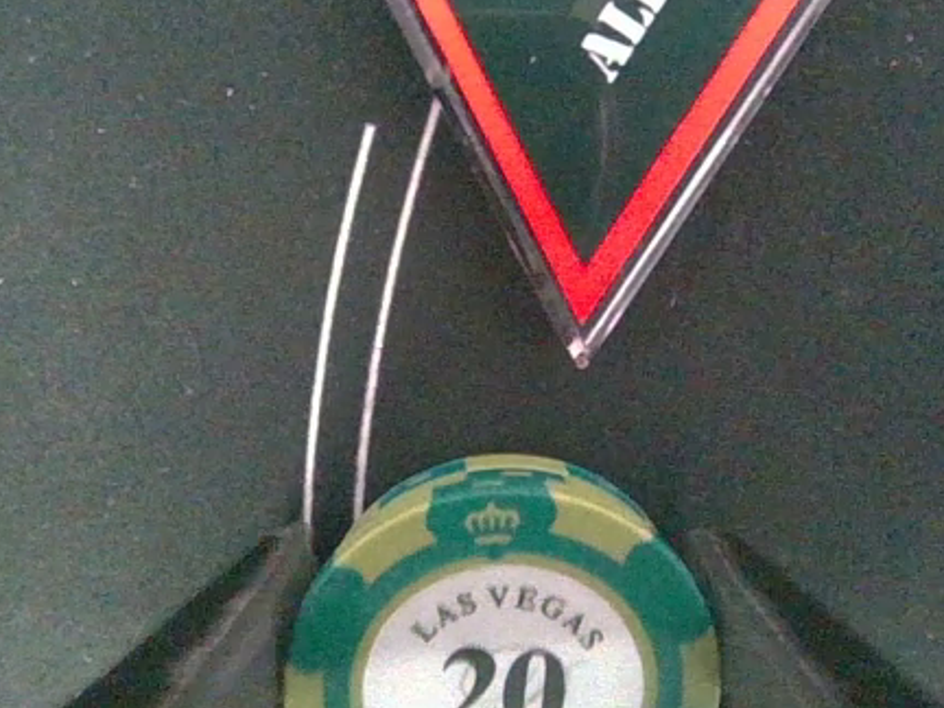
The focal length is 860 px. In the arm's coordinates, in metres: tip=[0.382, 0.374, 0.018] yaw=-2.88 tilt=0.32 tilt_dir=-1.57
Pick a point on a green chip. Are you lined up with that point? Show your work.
Green chip: at (508, 636)
Where the gripper would land: (501, 575)
Error right in the image ≈ -0.001 m
Error up in the image ≈ 0.003 m
Image right, in the arm's axes = (cos(yaw), sin(yaw)) = (cos(-2.88), sin(-2.88)) = (-0.966, -0.259)
Image up, in the arm's axes = (-sin(yaw), cos(yaw)) = (0.259, -0.966)
Move = error right * image right + error up * image up = -0.001 * (-0.966, -0.259) + 0.003 * (0.259, -0.966) = (0.002, -0.003) m
Target = tip + move = (0.382, 0.374) + (0.002, -0.003) = (0.384, 0.371) m
Distance to move = sqrt(0.002^2 + (-0.003)^2) = 0.004 m
Lined up (within 0.02 m)? 0.004 < 0.02, so yes
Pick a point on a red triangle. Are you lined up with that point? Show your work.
Red triangle: at (643, 210)
Where the gripper would land: (501, 575)
Error right in the image ≈ 0.013 m
Error up in the image ≈ 0.041 m
Image right, in the arm's axes = (cos(yaw), sin(yaw)) = (cos(-2.88), sin(-2.88)) = (-0.966, -0.259)
Image up, in the arm's axes = (-sin(yaw), cos(yaw)) = (0.259, -0.966)
Move = error right * image right + error up * image up = 0.013 * (-0.966, -0.259) + 0.041 * (0.259, -0.966) = (-0.002, -0.043) m
Target = tip + move = (0.382, 0.374) + (-0.002, -0.043) = (0.380, 0.331) m
Distance to move = sqrt((-0.002)^2 + (-0.043)^2) = 0.043 m
Lined up (within 0.02 m)? 0.043 >= 0.02, so no
